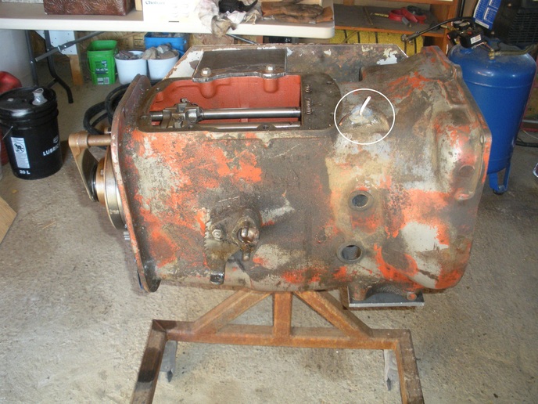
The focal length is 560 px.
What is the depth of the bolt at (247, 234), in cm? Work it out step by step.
Opposite edges: (237, 234), (258, 234)
Real span ~ 4.4 cm
Span in the image = 258 - 237 = 21 px
Distance = focal length * real span / span in the image = 560 * 4.4 / 21 = 117.3 cm
